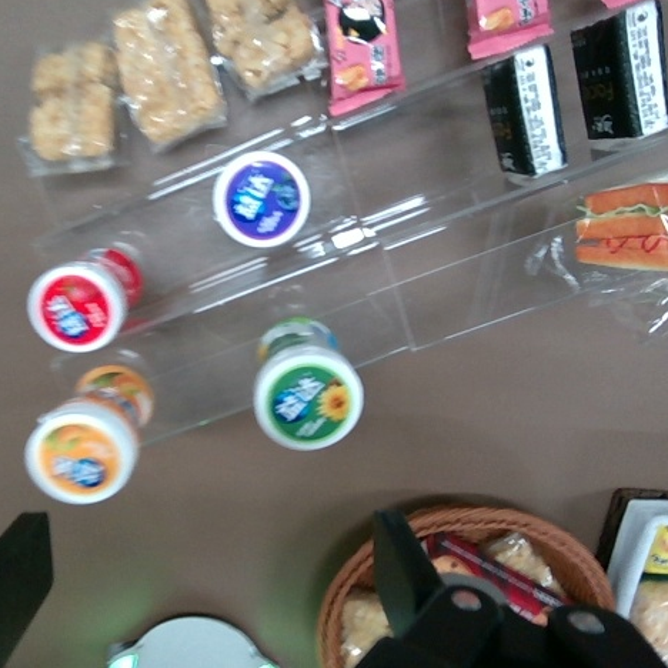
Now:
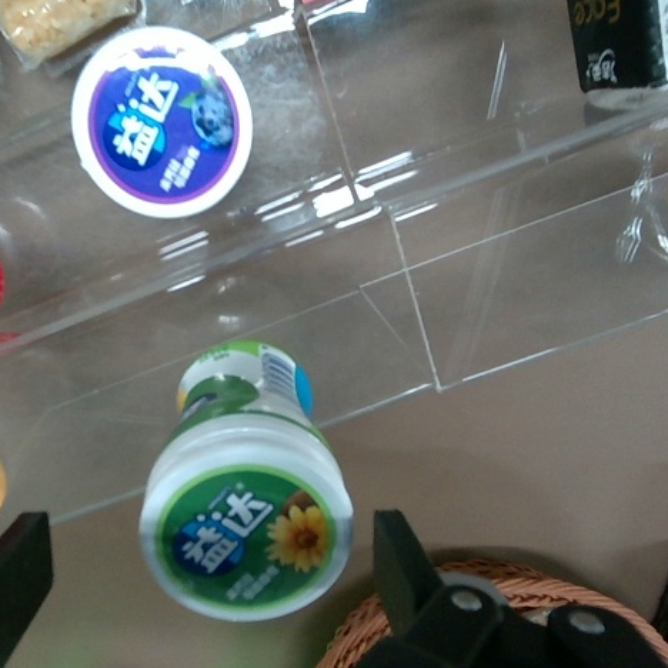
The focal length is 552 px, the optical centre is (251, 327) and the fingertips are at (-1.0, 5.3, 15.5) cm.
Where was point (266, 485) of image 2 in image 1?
[319, 374]
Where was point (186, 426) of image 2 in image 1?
[274, 353]
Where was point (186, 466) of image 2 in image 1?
[279, 366]
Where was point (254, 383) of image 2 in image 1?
[307, 334]
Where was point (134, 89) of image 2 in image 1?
[249, 182]
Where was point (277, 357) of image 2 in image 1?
[318, 326]
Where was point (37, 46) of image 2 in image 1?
[163, 138]
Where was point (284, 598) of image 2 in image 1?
[327, 436]
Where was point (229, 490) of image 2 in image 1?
[300, 376]
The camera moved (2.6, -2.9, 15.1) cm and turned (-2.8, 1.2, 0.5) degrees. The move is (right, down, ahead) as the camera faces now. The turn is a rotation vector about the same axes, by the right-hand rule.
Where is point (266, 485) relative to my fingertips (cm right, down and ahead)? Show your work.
In image 1: (319, 374)
Lens distortion: small
Corrected for the turn = (319, 374) rotated by (2.8, -1.2, -0.5) degrees = (307, 346)
Shift in y = 346 - 485 = -139 px
Pixels from centre = 346 - 327 = 19 px
Depth = (focal length × move down - pixels from centre × move ahead) / shift = (552 × (-2.9) - 19 × 15.1) / (-139) = (-1600.8 - 286.9) / (-139) = -1887.7 / (-139) = 13.6 cm
Right of the camera = (x - centre x) × depth / focal length = (266 - 251) × 13.6 / 552 = 0.4 cm
Down from the camera = (y - centre y) × depth / focal length = (485 - 327) × 13.6 / 552 = 3.9 cm
From the fingertips = (right, down, depth) - fingertips = (0.4, 3.9, 13.6) - (-1.0, 5.3, 15.5) = (1.4, -1.4, -1.9) cm
Between the fingers? maybe
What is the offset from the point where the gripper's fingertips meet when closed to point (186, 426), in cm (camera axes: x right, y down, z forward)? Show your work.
In image 1: (274, 353)
Lens distortion: small
Corrected for the turn = (274, 353) rotated by (2.8, -1.2, -0.5) degrees = (263, 326)
Shift in y = 326 - 426 = -100 px
Pixels from centre = 326 - 327 = -1 px
Depth = (focal length × move down - pixels from centre × move ahead) / shift = (552 × (-2.9) - (-1) × 15.1) / (-100) = (-1600.8 - (-15.1)) / (-100) = -1585.7 / (-100) = 15.9 cm
Right of the camera = (x - centre x) × depth / focal length = (186 - 251) × 15.9 / 552 = -1.9 cm
Down from the camera = (y - centre y) × depth / focal length = (426 - 327) × 15.9 / 552 = 2.9 cm
From the fingertips = (right, down, depth) - fingertips = (-1.9, 2.9, 15.9) - (-1.0, 5.3, 15.5) = (-0.9, -2.4, 0.4) cm
Between the fingers? no
